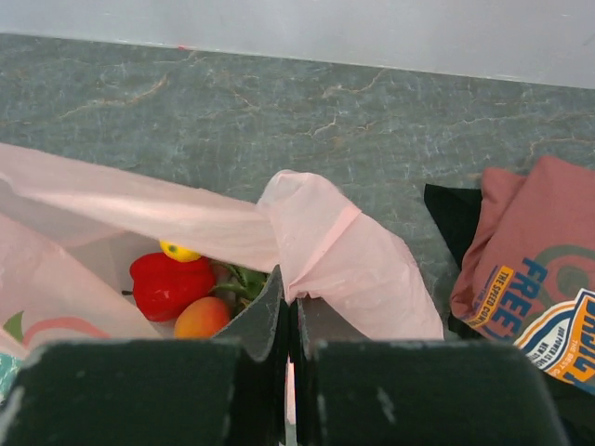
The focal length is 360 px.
nearer the camera, the surface at (x=199, y=21) or the surface at (x=553, y=385) ... the surface at (x=553, y=385)
range to the surface at (x=342, y=181) ... 496 mm
the surface at (x=522, y=112) depth value ... 511 mm
direct distance the surface at (x=105, y=22)–the surface at (x=553, y=385) ... 773 mm
the surface at (x=105, y=22) z distance from camera ... 575 mm
estimated depth of the surface at (x=161, y=118) ... 550 mm
the surface at (x=380, y=88) depth value ... 540 mm
